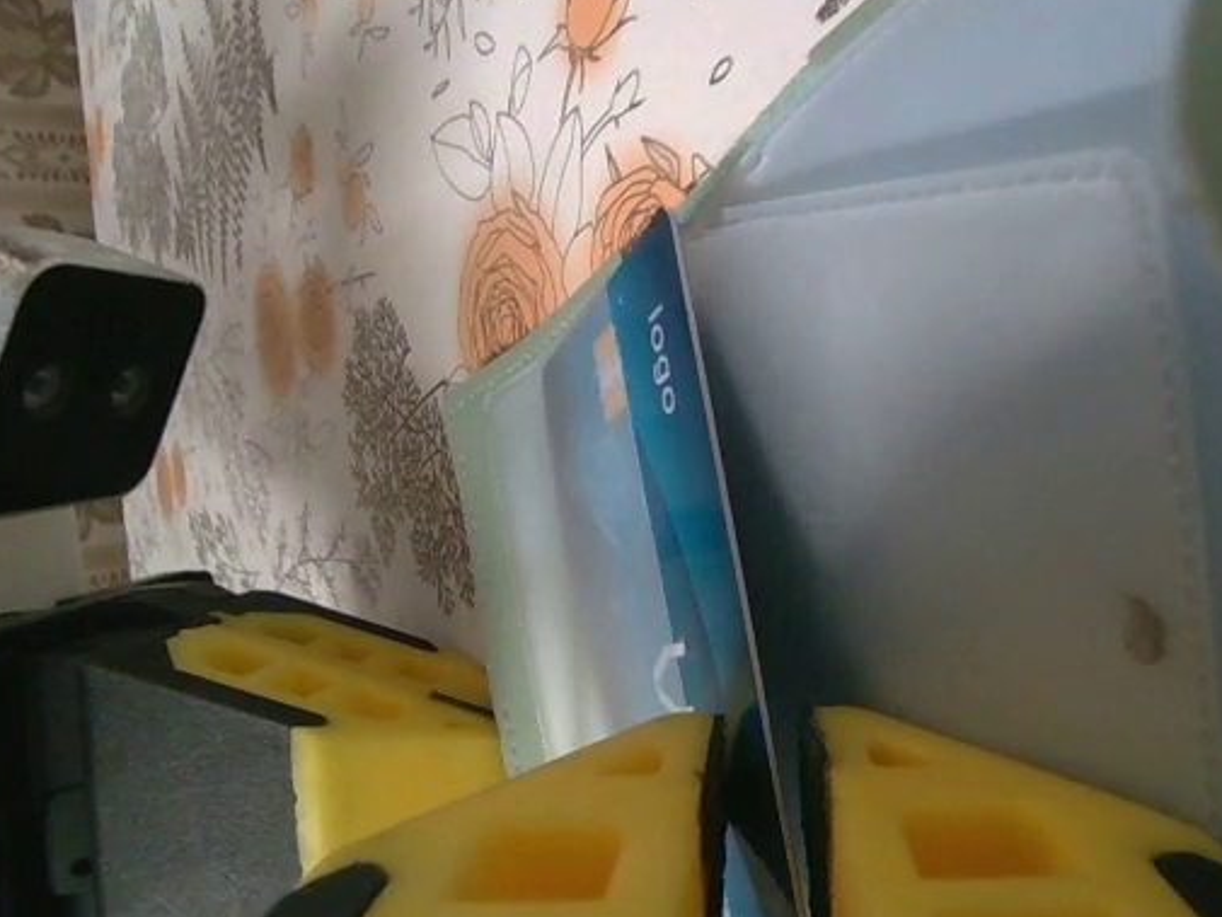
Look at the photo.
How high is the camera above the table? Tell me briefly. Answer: The camera is at 74 millimeters.
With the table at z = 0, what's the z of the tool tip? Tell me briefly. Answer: The tips are 15 millimeters up.
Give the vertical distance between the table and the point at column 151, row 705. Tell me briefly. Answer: Its height is 55 millimeters.
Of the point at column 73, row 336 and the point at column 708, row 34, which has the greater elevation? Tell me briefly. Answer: The point at column 73, row 336 is higher.
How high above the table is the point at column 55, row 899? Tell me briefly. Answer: Its height is 67 millimeters.
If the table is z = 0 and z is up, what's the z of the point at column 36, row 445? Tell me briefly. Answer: Its height is 64 millimeters.
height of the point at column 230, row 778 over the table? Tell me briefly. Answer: Its height is 48 millimeters.
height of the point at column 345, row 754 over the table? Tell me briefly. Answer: It's 35 millimeters up.
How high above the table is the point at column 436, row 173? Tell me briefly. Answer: Its height is 0 millimeters.
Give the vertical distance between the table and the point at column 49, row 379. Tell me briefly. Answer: It's 61 millimeters up.
